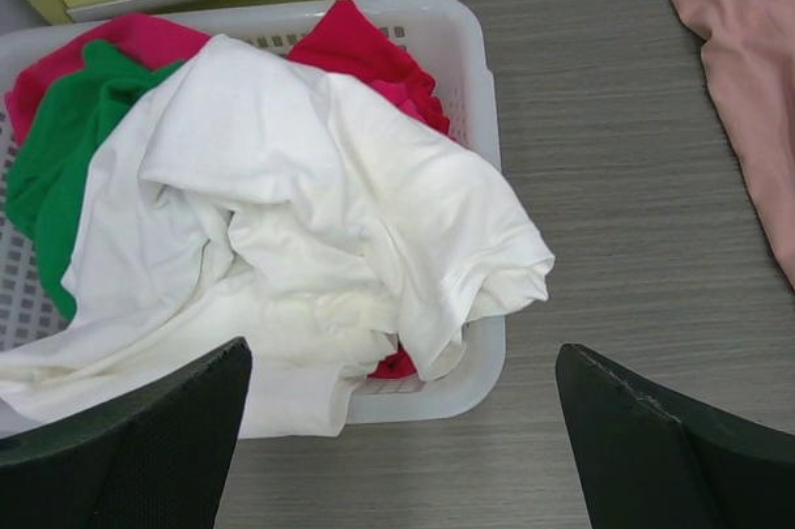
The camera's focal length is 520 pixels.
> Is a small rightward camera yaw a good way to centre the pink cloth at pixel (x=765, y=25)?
yes
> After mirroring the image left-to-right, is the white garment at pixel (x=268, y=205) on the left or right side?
right
